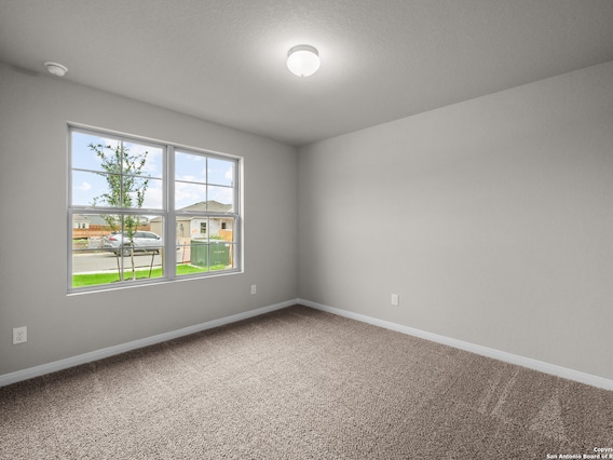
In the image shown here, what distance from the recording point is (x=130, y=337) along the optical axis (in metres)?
3.09

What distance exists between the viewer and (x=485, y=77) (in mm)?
2744

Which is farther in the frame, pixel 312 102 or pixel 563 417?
pixel 312 102

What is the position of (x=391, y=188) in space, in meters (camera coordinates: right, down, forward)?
(1.01, -0.50, 3.86)

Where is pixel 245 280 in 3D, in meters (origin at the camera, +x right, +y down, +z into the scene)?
(-0.82, 0.67, 4.20)

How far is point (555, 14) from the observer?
1971 millimetres

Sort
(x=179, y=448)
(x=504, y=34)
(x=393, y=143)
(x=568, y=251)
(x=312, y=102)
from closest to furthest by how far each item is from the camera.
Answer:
(x=179, y=448)
(x=504, y=34)
(x=568, y=251)
(x=312, y=102)
(x=393, y=143)

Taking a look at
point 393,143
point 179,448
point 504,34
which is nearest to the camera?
point 179,448

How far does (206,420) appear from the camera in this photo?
6.63 feet

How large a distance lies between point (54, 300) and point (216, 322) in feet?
5.51

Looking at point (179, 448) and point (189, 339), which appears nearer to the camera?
point (179, 448)

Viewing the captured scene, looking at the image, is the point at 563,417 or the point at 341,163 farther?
the point at 341,163

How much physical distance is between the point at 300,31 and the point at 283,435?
8.30 feet

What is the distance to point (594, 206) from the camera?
2.59m

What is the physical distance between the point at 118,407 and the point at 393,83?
3.33 meters

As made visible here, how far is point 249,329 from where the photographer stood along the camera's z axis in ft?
12.2

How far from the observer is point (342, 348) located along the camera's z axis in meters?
3.24

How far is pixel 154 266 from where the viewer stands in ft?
11.2

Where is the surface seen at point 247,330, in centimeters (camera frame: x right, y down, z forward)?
(-69, 118, 369)

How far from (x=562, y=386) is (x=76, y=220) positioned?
4326 millimetres

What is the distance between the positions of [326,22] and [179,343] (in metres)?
3.14

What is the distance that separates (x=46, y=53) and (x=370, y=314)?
13.2 ft

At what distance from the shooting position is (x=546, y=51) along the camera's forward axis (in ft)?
7.74
